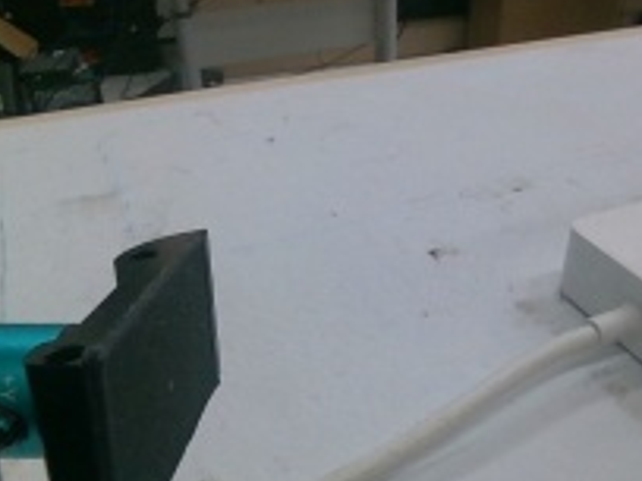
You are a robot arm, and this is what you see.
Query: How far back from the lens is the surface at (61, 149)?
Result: 41.5 centimeters
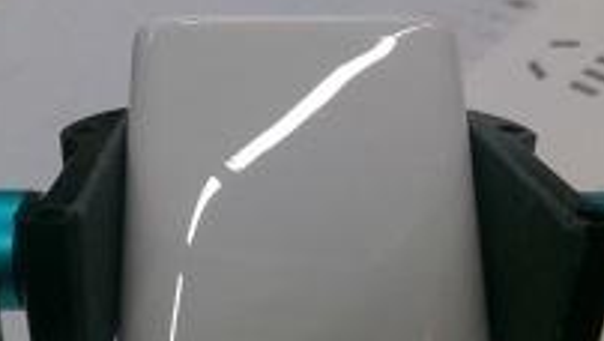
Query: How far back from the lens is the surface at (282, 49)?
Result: 8.4 centimeters
